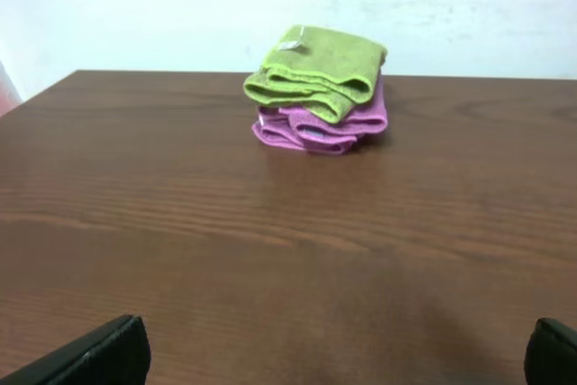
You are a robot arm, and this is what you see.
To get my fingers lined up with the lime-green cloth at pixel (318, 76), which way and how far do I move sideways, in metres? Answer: 0.015 metres left
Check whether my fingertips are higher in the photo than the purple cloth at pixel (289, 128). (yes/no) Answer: no
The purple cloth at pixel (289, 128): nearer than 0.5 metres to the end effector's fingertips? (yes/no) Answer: yes
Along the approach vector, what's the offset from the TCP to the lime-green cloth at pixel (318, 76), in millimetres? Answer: 328 millimetres
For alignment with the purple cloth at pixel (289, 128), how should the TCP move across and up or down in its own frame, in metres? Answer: 0.047 metres left, then 0.057 metres down
